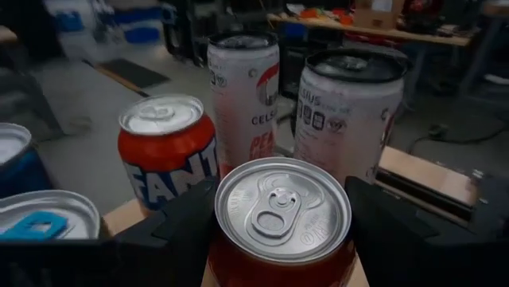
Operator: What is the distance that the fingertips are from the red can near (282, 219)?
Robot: 1.9 cm
